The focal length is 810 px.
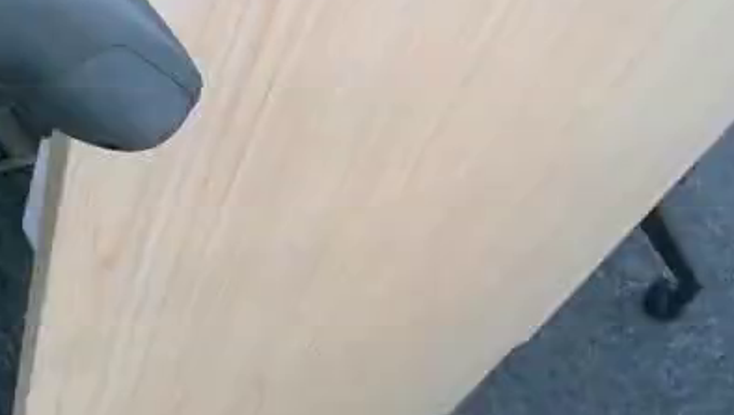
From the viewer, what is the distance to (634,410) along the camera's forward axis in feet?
3.394

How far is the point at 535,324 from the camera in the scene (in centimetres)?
81.8

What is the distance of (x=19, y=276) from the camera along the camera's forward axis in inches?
32.52

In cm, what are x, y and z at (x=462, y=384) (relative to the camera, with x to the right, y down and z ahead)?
(9.4, 18.2, 84.8)

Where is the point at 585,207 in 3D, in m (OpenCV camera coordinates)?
(0.156, 0.002, 0.640)

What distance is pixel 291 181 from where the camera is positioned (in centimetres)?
38.4

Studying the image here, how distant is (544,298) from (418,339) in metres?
0.160

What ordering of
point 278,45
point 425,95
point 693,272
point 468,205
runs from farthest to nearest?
point 693,272
point 468,205
point 425,95
point 278,45

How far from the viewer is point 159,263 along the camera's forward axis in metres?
0.368

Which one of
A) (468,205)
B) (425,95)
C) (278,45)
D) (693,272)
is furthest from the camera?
(693,272)

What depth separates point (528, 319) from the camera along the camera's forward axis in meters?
0.787

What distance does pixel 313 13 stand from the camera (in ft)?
1.014

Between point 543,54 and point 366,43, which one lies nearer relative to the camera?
point 366,43

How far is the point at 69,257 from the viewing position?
0.324m

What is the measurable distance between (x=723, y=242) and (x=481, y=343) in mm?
712

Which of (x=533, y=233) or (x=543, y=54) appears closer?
(x=543, y=54)

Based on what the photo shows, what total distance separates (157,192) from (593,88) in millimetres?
272

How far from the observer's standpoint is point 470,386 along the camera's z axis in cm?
87.5

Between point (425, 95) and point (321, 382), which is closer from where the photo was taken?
point (425, 95)

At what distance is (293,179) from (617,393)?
0.777 meters

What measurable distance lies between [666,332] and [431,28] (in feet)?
2.957

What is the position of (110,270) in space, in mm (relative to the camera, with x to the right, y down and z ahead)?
(-115, 28, 350)

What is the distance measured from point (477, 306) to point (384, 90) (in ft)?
1.110
